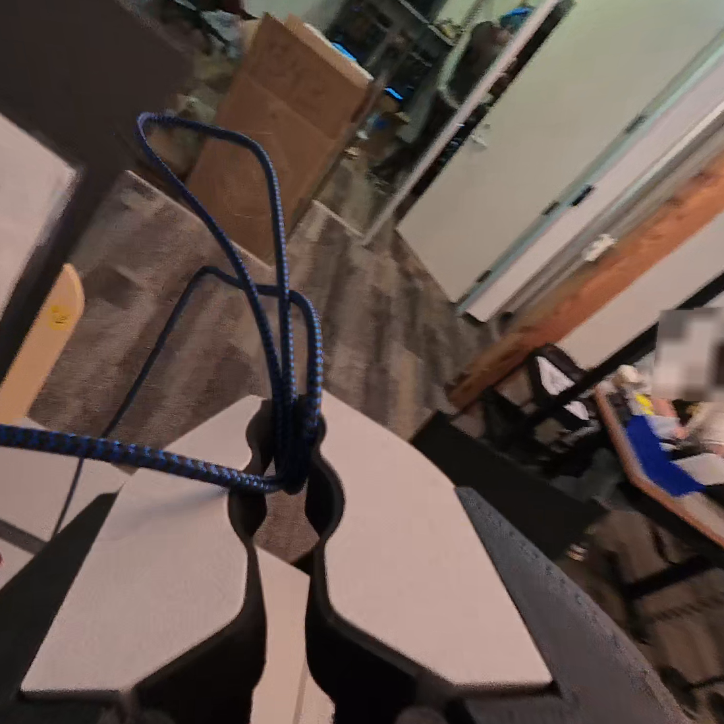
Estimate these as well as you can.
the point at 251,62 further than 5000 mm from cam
Nope
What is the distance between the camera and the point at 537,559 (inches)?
3.2 in or so.
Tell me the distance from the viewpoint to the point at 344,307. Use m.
3.256 m from the camera.
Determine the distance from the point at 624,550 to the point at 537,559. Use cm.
approx 385.0 cm
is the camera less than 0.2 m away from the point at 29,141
Nope
